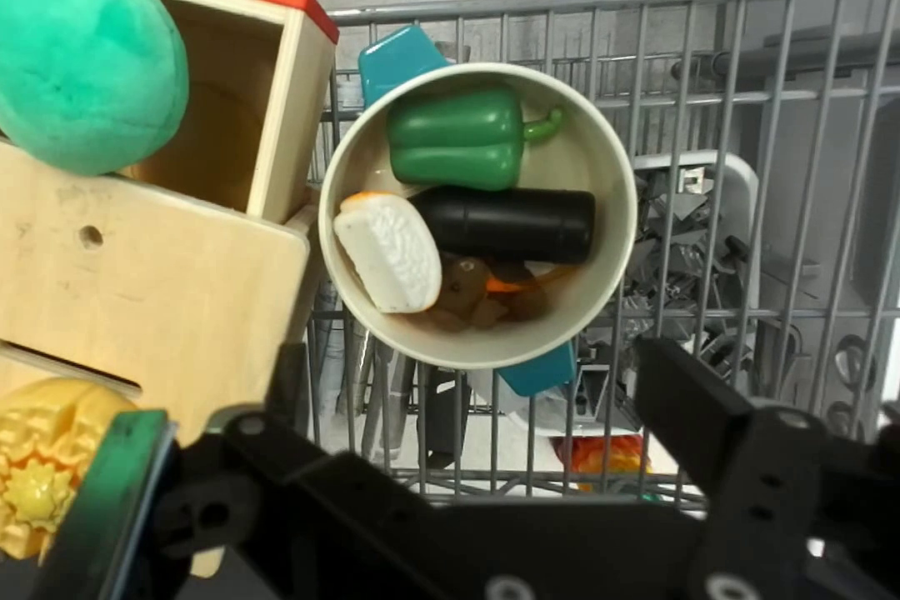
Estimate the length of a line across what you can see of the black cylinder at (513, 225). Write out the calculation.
Real size ≈ 7.4 cm
Endpoints: (426, 223), (595, 227)
Apparent size = √((595 - 426)² + (227 - 223)²) = 169 px
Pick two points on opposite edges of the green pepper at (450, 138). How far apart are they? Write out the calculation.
Real size ≈ 6.9 cm
Endpoints: (388, 138), (547, 138)
Apparent size = 547 - 388 = 159 px
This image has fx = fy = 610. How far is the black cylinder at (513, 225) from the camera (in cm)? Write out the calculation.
Depth = focal length × real size / apparent size = 610 × 7.4 / 169 = 26.7 cm
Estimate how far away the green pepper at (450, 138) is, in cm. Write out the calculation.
Depth = focal length × real size / apparent size = 610 × 6.9 / 159 = 26.5 cm
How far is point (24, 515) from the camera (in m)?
0.213
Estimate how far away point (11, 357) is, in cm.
23.3
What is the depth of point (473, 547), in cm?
7.7
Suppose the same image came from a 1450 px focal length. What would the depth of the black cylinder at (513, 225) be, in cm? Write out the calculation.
Depth = focal length × real size / apparent size = 1450 × 7.4 / 169 = 63.5 cm
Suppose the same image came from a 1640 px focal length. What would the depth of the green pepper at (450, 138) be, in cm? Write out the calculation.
Depth = focal length × real size / apparent size = 1640 × 6.9 / 159 = 71.2 cm
